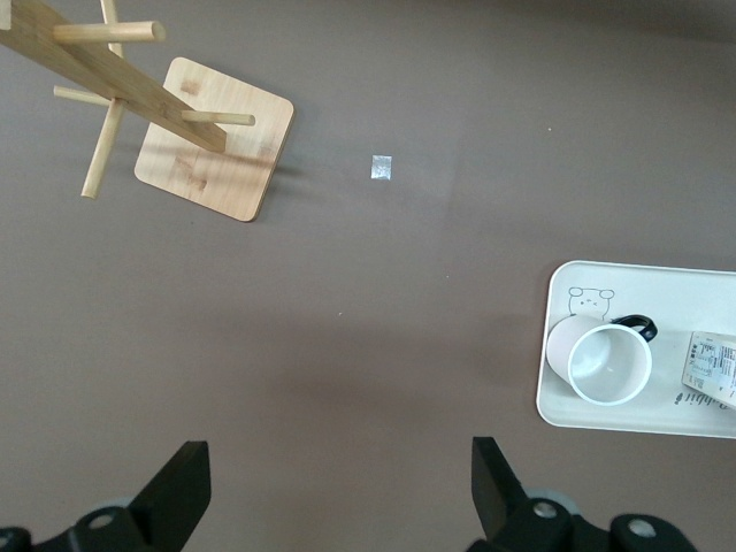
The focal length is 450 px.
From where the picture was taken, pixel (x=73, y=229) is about 56.8 centimetres away.
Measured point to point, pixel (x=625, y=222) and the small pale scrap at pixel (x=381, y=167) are 31.9 centimetres apart.
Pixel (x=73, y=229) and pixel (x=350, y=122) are 38.0 centimetres apart.
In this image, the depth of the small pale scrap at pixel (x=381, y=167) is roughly 56.0 centimetres.
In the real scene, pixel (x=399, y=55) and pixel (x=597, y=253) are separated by 35.3 centimetres, point to point.
